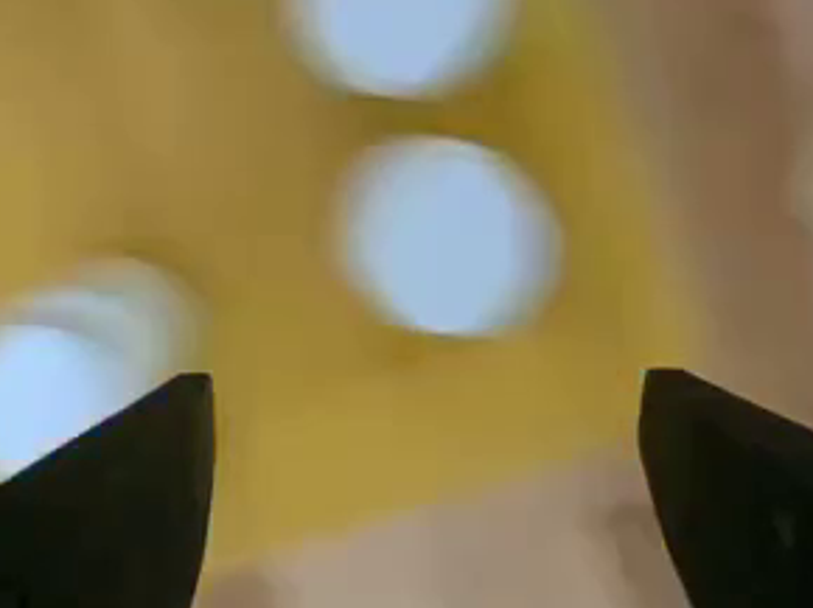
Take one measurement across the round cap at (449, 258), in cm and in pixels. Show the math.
Real size ≈ 3.8 cm
Edge pixels: (449, 141), (449, 334)
Apparent size = 334 − 141 = 193 px
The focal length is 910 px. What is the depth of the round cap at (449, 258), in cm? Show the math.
Distance = focal length × real size ÷ apparent size = 910 × 3.8 ÷ 193 = 17.9 cm
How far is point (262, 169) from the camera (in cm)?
24.7
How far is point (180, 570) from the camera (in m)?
0.09
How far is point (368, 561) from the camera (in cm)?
26.5
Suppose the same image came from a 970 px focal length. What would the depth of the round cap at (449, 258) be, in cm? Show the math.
Distance = focal length × real size ÷ apparent size = 970 × 3.8 ÷ 193 = 19.1 cm
